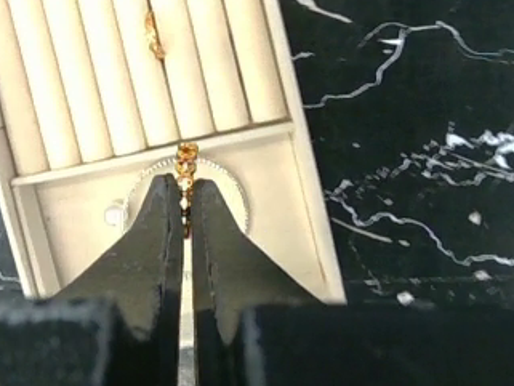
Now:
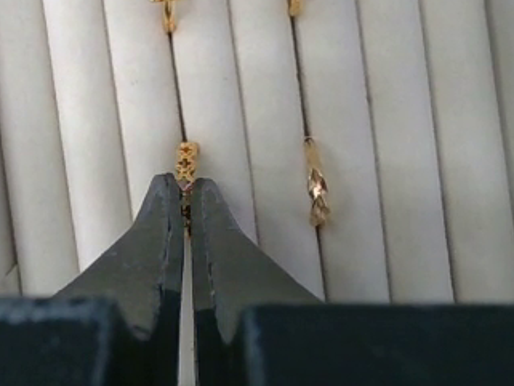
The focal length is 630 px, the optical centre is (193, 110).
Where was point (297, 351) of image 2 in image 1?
on the gripper
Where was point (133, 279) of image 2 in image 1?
on the gripper
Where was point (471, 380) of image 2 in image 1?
on the gripper
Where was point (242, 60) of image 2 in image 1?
out of view
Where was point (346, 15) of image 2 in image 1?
out of view
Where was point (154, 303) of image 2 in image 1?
on the gripper
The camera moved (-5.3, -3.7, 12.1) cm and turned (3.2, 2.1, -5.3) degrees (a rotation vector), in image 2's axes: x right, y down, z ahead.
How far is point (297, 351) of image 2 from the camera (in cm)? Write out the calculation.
In image 1: it moves with the camera, so can't triangulate
Estimated depth ~ 3.3 cm
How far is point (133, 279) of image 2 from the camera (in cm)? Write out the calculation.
In image 1: it moves with the camera, so can't triangulate
Estimated depth ~ 8.7 cm
